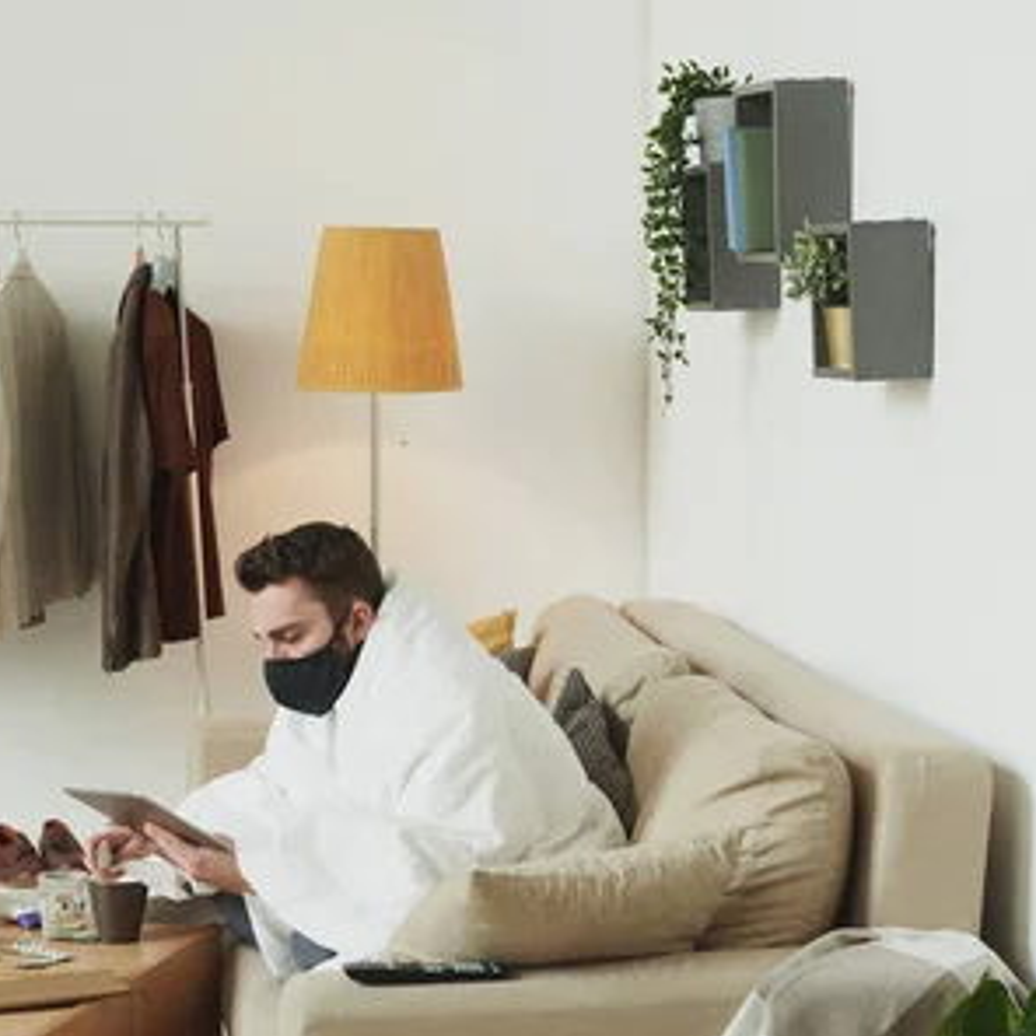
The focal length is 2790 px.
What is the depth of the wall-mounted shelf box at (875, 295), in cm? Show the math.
Edges: (876, 220), (875, 381)
Actual size ≈ 23.9 cm
Size in pixels = √((876 - 875)² + (381 - 220)²) = 161 px
Depth = focal length · actual size / size in pixels = 2790 · 23.9 / 161 = 414.2 cm
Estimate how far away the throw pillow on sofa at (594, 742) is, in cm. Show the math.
Edges: (571, 668), (631, 836)
Actual size ≈ 29.2 cm
Size in pixels = √((631 - 571)² + (836 - 668)²) = 178 px
Depth = focal length · actual size / size in pixels = 2790 · 29.2 / 178 = 457.7 cm
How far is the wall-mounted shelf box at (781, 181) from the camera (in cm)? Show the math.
Edges: (776, 80), (776, 262)
Actual size ≈ 30.0 cm
Size in pixels = 262 - 80 = 182 px
Depth = focal length · actual size / size in pixels = 2790 · 30.0 / 182 = 459.9 cm
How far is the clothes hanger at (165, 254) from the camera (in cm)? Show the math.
Edges: (163, 211), (163, 289)
Actual size ≈ 17.0 cm
Size in pixels = 289 - 211 = 78 px
Depth = focal length · actual size / size in pixels = 2790 · 17.0 / 78 = 608.1 cm
